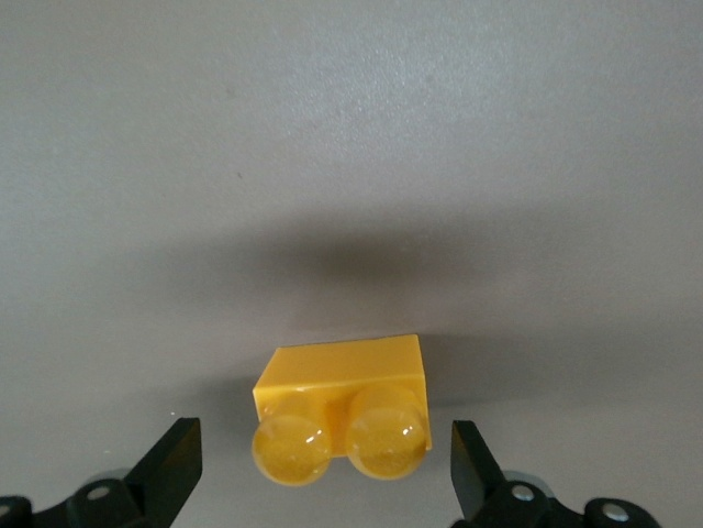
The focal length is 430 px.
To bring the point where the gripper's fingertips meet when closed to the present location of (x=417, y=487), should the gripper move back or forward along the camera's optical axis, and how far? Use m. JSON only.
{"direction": "forward", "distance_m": 0.037}

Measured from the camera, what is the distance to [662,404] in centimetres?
18.5

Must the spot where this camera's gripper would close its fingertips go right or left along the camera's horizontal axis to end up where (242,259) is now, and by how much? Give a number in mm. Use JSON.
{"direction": "left", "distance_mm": 37}

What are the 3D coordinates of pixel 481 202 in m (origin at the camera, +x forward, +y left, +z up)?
(0.168, -0.050, 0.026)

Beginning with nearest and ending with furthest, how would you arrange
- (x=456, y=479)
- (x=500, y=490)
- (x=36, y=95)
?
1. (x=500, y=490)
2. (x=456, y=479)
3. (x=36, y=95)

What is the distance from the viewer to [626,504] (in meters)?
0.097

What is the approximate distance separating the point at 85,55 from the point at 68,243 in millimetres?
76

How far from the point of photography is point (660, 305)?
6.86 inches

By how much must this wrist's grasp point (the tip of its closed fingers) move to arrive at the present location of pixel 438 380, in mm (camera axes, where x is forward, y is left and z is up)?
(23, -47, 13)

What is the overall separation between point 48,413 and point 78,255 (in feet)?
0.268

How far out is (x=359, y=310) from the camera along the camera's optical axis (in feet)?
0.596

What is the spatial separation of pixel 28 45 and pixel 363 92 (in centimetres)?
13.0

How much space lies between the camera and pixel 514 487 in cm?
10.6

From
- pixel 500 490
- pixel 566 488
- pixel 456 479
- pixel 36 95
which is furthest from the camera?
pixel 566 488

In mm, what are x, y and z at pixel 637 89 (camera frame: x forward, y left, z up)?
(156, -105, 66)

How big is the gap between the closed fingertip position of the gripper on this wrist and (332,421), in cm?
1.5

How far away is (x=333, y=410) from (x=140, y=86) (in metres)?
0.144

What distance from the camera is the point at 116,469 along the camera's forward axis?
20.8cm

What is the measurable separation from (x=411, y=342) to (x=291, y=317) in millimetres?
52

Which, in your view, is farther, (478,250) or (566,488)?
(566,488)

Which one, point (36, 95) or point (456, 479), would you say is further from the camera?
point (36, 95)

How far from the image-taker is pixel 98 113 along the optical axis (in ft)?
0.551

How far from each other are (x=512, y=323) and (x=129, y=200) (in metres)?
0.168

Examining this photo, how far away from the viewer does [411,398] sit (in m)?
0.148

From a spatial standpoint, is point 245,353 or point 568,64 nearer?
point 568,64

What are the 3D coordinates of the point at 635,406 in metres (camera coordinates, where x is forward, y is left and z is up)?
(0.185, -0.123, -0.060)

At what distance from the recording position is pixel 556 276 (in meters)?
0.174
